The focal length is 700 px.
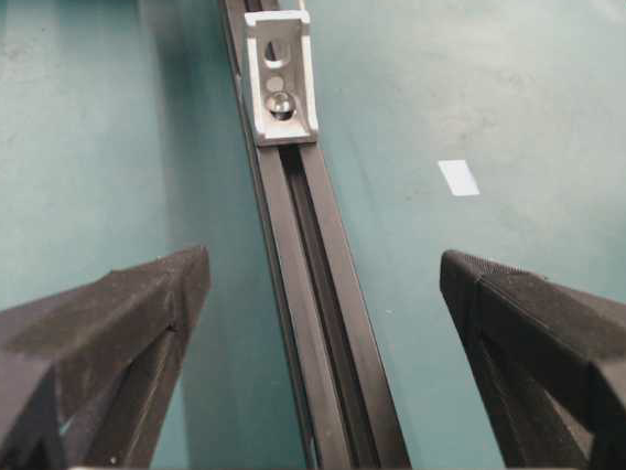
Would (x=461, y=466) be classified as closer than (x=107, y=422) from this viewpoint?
No

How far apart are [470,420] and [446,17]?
0.20 metres

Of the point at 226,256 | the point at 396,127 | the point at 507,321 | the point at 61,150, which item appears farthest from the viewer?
the point at 396,127

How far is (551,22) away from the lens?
330mm

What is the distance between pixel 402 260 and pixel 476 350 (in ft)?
0.29

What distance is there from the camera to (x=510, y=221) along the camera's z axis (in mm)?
245

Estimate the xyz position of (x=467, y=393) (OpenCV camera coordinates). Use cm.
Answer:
(4.4, 4.5, 20.0)

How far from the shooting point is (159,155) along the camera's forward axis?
0.25 metres

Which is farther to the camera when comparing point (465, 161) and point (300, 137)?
point (465, 161)

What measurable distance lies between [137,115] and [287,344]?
124 millimetres

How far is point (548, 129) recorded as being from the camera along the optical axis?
279mm

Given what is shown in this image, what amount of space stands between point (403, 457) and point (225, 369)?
66 mm

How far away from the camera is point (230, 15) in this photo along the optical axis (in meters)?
0.25

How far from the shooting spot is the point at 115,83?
26.9cm

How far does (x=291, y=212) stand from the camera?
19.1cm

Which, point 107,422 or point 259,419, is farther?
point 259,419

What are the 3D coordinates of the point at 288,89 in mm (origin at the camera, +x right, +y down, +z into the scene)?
(-8, -44, 215)

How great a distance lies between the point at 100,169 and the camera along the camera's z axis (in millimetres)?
240

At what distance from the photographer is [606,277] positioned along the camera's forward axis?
0.764 ft

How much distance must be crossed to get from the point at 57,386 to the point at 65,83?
0.654ft

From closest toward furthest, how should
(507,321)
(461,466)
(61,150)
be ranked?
(507,321) → (461,466) → (61,150)

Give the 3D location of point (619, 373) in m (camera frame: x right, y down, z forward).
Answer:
(0.039, 0.018, 0.090)

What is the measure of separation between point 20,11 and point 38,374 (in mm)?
245
